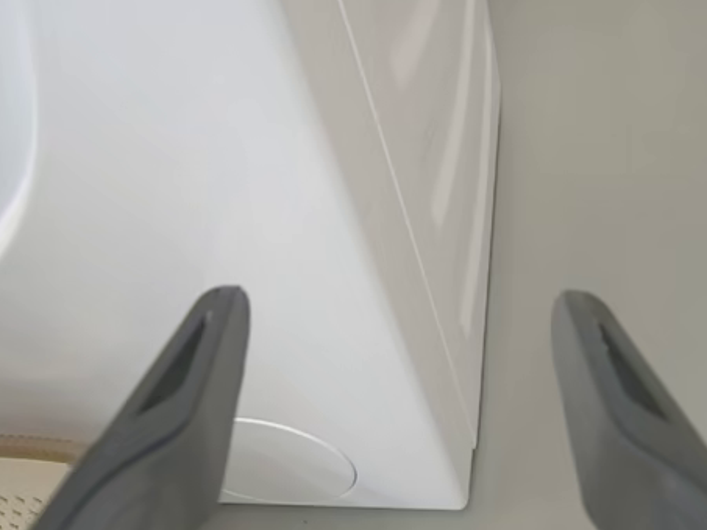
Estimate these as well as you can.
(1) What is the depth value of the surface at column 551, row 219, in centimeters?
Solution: 59.1
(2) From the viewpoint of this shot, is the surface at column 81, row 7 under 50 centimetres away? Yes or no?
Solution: Yes
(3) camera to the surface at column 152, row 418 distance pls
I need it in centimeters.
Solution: 8.3
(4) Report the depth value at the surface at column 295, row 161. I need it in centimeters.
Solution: 25.6
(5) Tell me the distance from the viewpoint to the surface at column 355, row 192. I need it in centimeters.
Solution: 27.2
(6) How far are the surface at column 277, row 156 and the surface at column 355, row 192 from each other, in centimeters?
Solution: 3.2
